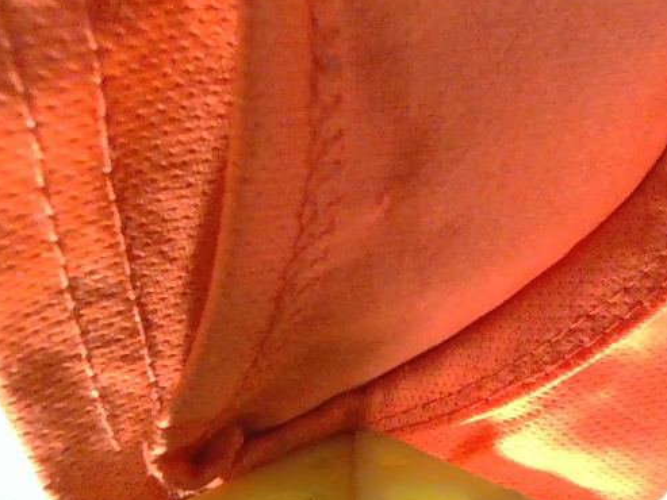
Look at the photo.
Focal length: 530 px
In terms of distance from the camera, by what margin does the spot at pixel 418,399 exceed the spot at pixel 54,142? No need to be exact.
4 cm
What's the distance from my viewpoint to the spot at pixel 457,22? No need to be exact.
7 cm
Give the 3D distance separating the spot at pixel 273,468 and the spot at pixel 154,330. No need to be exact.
3 cm
